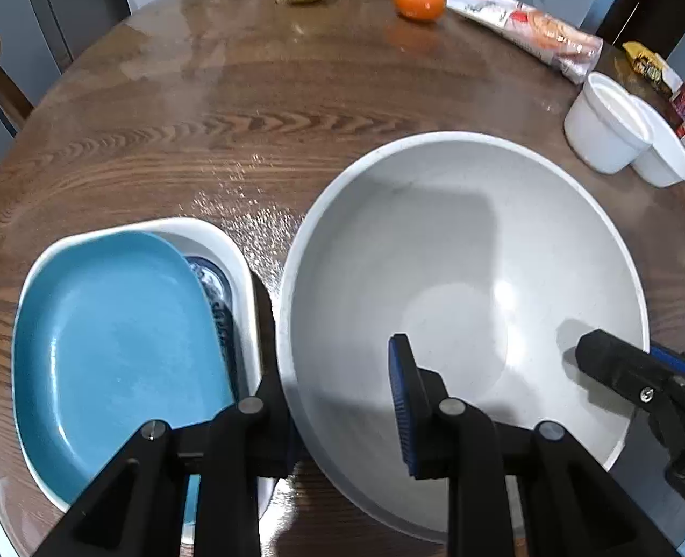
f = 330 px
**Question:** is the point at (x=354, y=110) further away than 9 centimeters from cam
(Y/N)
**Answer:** Y

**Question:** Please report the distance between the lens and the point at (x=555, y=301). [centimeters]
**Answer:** Maybe 13.1 centimeters.

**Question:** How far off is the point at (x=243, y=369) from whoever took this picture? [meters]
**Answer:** Roughly 0.129 meters.

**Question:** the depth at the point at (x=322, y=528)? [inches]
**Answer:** That's 4.8 inches.

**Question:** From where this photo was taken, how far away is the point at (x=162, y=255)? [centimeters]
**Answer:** Roughly 12.7 centimeters from the viewpoint.

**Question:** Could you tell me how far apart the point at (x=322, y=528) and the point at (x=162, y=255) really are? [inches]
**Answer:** ~5.7 inches

